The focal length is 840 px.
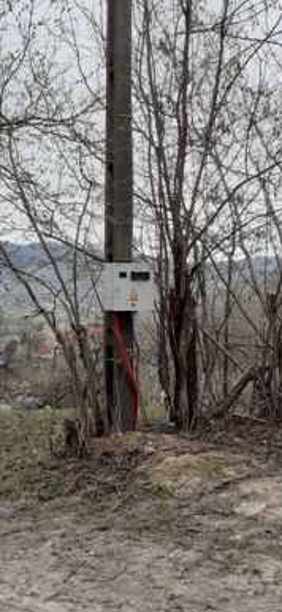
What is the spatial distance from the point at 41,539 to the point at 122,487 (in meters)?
0.88

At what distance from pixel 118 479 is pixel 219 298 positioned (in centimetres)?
337

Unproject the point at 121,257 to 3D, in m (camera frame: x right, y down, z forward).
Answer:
(-0.17, -0.43, 7.35)

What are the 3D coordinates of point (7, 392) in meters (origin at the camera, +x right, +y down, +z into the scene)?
(-4.05, 2.61, 25.27)

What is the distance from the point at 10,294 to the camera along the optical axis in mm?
7993

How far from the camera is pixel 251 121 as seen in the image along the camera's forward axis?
336 inches

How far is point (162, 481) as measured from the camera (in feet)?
19.4

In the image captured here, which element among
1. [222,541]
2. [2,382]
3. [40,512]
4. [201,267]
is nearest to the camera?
[222,541]

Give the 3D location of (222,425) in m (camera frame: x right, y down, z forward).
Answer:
(0.73, 1.07, 7.59)

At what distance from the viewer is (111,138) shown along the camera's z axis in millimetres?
7316

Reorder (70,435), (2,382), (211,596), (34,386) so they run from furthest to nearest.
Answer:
(2,382) > (34,386) > (70,435) > (211,596)

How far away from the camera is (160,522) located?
5.21 m

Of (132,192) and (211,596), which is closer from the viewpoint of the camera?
(211,596)

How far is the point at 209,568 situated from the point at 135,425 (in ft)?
9.83

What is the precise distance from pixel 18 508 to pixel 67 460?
801 millimetres

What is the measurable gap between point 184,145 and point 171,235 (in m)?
0.80

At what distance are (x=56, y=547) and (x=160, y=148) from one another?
3.77 m

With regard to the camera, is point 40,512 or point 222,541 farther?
point 40,512

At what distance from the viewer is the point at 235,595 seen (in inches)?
157

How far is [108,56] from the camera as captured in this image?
7.35 metres

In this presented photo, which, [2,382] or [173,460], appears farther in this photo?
[2,382]

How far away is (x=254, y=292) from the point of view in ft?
29.7

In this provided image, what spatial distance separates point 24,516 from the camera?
582 cm
